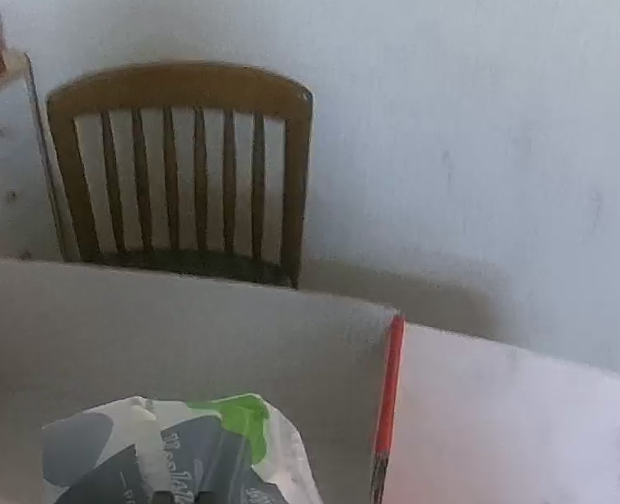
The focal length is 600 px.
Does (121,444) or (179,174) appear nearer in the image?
(121,444)

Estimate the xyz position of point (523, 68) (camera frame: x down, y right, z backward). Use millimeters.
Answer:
(-315, 366, -954)

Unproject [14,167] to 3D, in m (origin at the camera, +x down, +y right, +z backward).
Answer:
(-0.178, -0.551, -1.058)

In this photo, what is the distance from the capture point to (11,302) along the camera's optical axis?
34.1cm

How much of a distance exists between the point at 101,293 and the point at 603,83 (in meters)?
0.930

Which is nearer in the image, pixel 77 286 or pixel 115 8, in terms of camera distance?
pixel 77 286

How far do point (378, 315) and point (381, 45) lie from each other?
2.537 ft

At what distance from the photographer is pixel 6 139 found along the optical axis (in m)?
1.024

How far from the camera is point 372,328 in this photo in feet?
1.032

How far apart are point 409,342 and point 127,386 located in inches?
8.31

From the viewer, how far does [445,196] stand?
110.1 cm

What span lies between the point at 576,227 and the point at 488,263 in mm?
191

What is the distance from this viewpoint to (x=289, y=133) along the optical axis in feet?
3.253

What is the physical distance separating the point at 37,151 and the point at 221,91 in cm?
43.4

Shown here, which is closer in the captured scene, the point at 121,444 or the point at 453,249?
the point at 121,444

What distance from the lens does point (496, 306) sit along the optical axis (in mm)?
1196

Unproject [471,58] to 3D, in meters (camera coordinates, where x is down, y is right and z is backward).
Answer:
(-0.328, 0.277, -0.964)

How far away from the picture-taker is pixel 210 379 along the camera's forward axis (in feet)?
1.153

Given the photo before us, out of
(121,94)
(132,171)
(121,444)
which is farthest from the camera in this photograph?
(132,171)

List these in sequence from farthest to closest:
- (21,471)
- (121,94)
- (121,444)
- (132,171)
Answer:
(132,171)
(121,94)
(21,471)
(121,444)

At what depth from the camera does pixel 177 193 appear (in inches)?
43.58

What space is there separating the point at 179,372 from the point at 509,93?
835mm

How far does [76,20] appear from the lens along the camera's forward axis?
1017 mm
